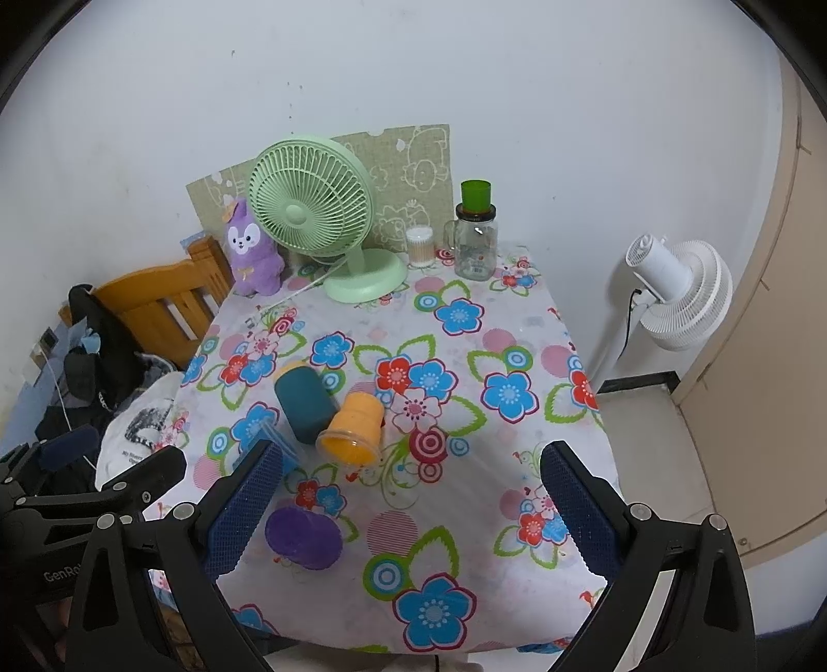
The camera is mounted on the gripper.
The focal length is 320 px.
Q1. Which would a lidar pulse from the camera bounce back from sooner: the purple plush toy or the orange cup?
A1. the orange cup

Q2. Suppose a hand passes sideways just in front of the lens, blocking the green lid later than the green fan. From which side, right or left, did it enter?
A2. left

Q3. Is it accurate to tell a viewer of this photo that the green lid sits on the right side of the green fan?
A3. yes

